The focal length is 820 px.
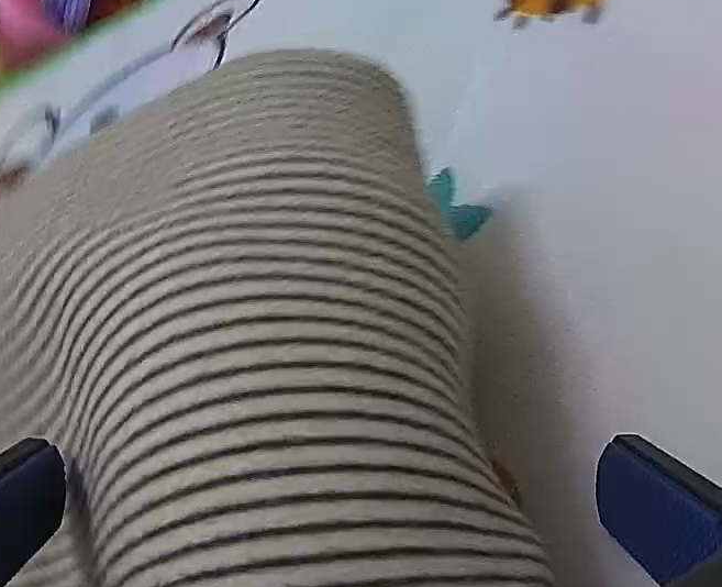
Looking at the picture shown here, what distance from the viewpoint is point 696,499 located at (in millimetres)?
100

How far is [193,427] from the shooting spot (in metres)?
0.11

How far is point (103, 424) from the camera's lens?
11.9 cm

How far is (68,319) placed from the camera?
5.21 inches

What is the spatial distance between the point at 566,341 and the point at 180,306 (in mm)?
79

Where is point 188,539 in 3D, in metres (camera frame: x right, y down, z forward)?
(-0.022, 0.032, 0.103)

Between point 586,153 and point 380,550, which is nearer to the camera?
point 380,550

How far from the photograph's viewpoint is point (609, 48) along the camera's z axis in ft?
0.68

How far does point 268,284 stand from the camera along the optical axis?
0.408 feet

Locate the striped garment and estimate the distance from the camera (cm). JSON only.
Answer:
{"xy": [231, 342], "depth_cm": 11.9}

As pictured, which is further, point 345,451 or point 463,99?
point 463,99

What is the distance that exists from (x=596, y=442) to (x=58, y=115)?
44.0 centimetres

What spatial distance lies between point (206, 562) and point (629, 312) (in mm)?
96

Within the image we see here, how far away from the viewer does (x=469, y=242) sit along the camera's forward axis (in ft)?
0.65

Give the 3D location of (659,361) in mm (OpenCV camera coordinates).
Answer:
(55, 13, 145)

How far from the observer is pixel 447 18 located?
0.27m

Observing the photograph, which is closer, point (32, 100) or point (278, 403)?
point (278, 403)

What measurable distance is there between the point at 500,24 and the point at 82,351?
0.18 m
